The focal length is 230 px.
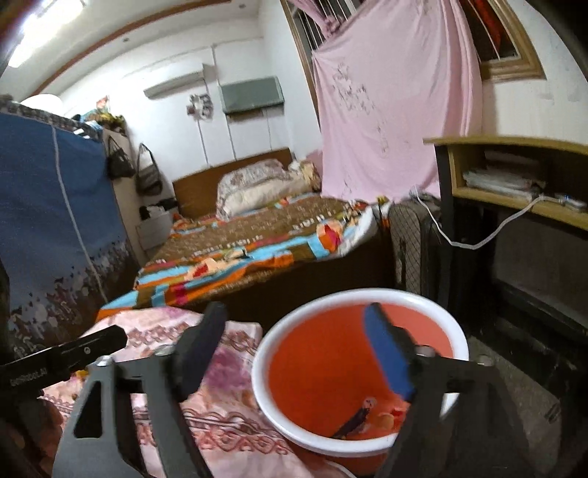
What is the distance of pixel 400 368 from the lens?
0.071 meters

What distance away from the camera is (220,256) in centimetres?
100.7

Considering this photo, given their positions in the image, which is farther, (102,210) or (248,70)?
(248,70)

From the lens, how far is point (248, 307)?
0.697 m

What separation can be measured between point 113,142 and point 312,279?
223.0 cm

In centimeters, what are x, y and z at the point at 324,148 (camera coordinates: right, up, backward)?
(26.1, 78.1, -169.8)

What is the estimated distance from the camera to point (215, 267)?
89.4cm

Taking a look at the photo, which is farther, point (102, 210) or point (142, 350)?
point (102, 210)

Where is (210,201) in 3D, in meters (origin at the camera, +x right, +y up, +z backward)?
(-0.924, 0.496, -2.407)

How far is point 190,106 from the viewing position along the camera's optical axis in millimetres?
2117

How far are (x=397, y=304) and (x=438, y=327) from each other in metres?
0.086

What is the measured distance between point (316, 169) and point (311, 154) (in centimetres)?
17.0

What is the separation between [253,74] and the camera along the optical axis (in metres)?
2.194

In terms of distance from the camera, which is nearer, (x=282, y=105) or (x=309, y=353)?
(x=309, y=353)

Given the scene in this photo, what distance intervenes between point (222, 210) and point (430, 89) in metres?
1.936

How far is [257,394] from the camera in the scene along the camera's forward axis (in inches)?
8.46

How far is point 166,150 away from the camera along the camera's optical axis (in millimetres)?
2195

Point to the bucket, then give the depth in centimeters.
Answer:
(265,367), 26.3 centimeters
